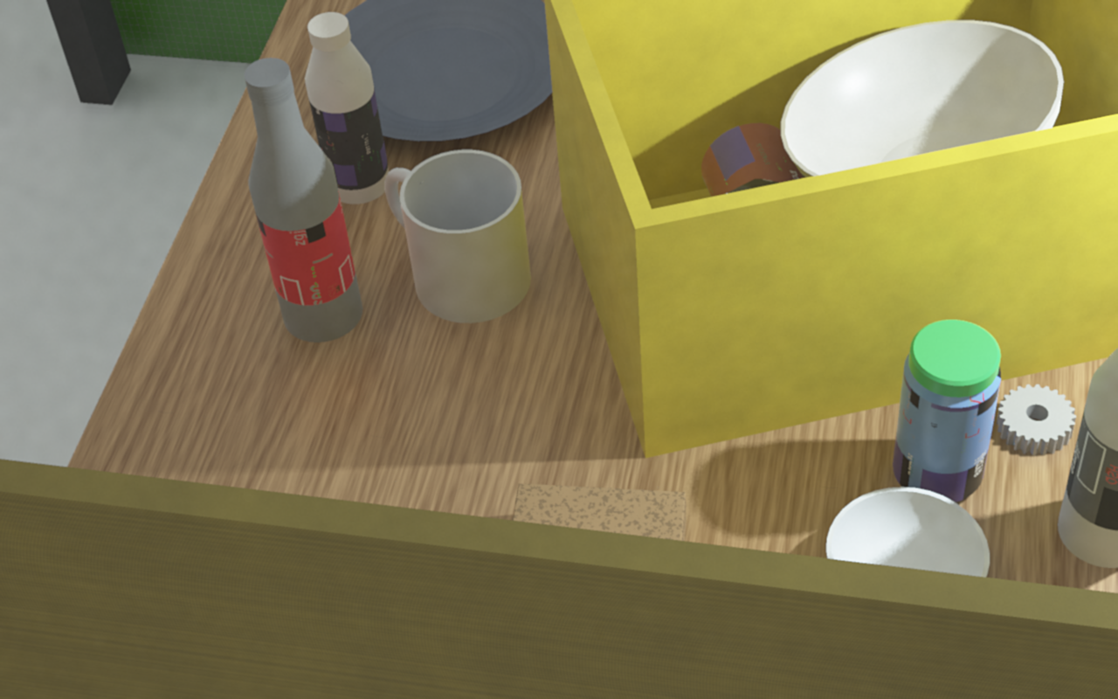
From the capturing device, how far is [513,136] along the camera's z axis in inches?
58.41

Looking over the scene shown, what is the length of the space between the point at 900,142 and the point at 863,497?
0.940ft

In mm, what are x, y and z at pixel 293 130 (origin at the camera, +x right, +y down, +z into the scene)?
(-178, -147, 1216)

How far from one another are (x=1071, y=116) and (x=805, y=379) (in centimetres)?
30.2

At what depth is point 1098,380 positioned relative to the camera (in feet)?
3.544

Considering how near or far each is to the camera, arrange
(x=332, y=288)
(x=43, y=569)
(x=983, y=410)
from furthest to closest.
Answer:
(x=332, y=288), (x=983, y=410), (x=43, y=569)

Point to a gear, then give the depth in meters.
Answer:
(1031,430), 1.226 meters

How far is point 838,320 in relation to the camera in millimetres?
1190

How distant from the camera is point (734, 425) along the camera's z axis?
1247mm

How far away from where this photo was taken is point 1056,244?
118.3 cm

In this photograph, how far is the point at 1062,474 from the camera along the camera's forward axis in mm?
1218

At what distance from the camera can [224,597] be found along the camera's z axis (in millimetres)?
947

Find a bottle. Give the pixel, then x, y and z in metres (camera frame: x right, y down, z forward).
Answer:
(345, 110), at (-0.161, -0.180, 1.370)

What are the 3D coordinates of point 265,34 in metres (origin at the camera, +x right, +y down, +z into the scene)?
(-0.463, -0.496, 2.857)

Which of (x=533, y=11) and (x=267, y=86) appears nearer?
(x=267, y=86)

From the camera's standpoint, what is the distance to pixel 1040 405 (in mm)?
1241

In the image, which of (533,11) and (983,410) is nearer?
(983,410)

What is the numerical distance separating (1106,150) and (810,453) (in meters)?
0.281

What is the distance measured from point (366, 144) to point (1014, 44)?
48.9 centimetres
